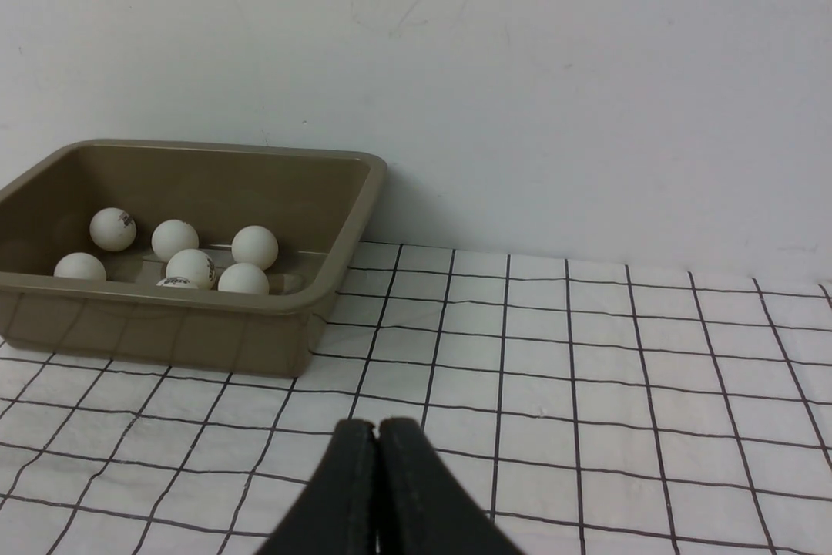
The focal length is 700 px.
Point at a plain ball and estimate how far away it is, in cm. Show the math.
Position in the image: (111, 226)
Edges: (92, 219), (133, 239)
Size in pixels = √((133 − 92)² + (239 − 219)²) = 46 px
Physical size ≈ 3.9 cm
Depth = focal length × physical size / size in pixels = 700 × 3.9 / 46 = 59.3 cm
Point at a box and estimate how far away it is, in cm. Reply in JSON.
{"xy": [227, 187], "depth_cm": 62.2}
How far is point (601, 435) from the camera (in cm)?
44.3
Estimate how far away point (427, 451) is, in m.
0.101
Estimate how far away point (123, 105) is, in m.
0.633
